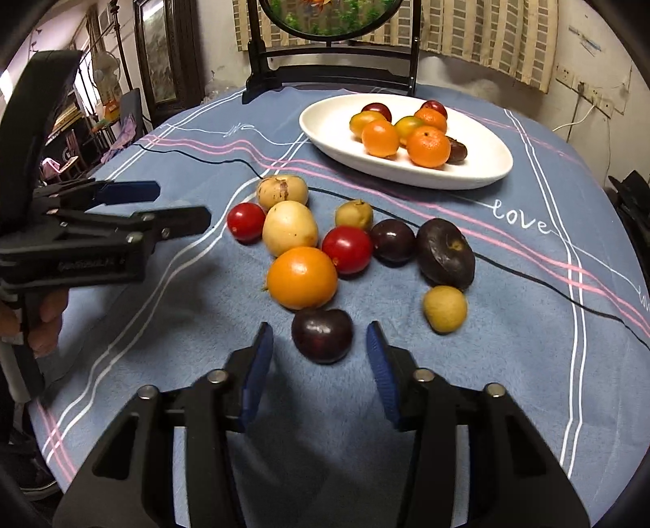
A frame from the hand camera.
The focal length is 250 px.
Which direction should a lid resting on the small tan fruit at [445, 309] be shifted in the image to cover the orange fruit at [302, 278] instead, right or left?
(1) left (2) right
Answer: (1)
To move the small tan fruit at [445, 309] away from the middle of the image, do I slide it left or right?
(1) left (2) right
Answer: (2)
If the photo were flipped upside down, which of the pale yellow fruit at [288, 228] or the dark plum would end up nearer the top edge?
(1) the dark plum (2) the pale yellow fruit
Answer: (1)
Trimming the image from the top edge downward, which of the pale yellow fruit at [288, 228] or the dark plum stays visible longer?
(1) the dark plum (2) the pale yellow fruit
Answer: (1)
